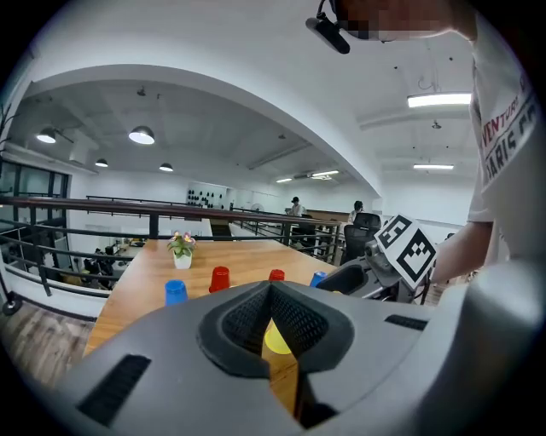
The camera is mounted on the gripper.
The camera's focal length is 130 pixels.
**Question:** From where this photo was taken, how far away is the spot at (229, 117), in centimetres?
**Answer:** 255.9

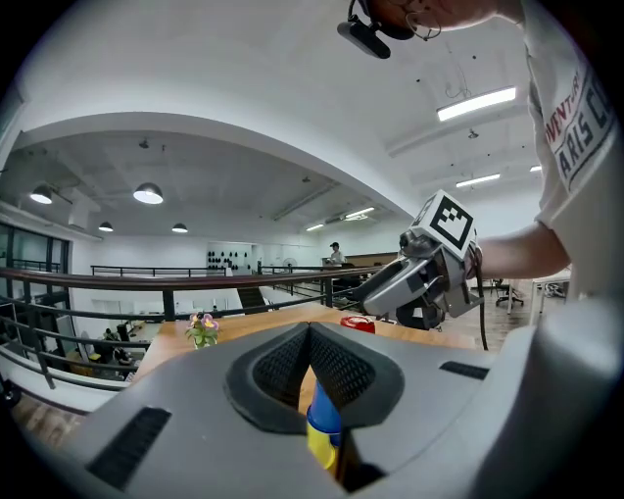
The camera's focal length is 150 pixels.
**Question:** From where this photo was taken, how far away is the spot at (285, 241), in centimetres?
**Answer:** 544.1

